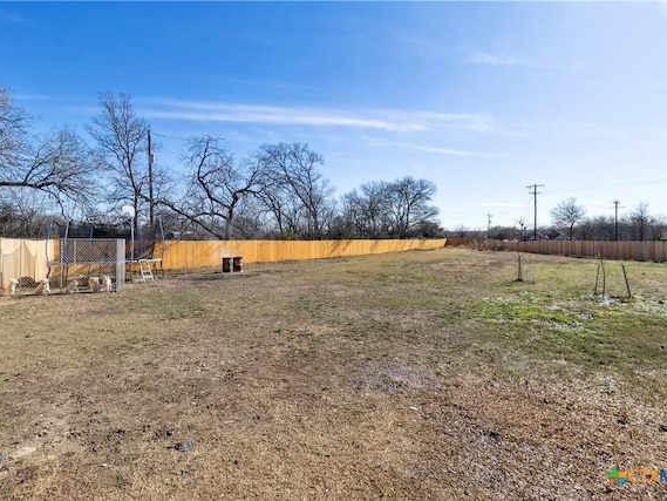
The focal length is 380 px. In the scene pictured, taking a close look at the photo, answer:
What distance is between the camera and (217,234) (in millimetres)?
27302

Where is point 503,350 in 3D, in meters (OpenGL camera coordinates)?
(2.38, -1.39, -5.26)

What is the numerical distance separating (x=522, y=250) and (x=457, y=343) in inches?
1713

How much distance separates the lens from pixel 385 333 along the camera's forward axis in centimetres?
628

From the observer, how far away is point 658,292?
11345 millimetres

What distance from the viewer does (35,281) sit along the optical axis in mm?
13012

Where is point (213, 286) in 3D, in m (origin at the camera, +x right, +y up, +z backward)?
(-4.11, -1.25, -12.86)

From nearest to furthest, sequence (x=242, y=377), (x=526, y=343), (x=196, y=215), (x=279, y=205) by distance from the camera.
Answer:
(x=242, y=377) → (x=526, y=343) → (x=196, y=215) → (x=279, y=205)

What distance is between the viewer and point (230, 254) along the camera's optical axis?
75.8ft

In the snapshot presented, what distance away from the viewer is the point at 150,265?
18.9 meters

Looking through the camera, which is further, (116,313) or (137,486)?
(116,313)

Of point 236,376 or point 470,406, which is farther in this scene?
point 236,376

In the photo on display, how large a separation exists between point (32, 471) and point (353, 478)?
2064mm

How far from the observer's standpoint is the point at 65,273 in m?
13.5

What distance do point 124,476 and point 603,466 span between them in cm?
310

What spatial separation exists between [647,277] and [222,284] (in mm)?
17240

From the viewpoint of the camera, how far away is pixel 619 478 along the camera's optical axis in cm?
239

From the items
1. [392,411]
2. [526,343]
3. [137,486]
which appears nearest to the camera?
[137,486]

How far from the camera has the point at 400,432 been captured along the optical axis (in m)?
2.94

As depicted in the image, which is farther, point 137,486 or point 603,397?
point 603,397

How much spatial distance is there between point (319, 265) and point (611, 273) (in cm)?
1462

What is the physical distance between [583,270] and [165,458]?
70.1 feet

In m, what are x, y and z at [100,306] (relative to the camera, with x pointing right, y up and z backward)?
(-5.47, -1.32, -8.76)
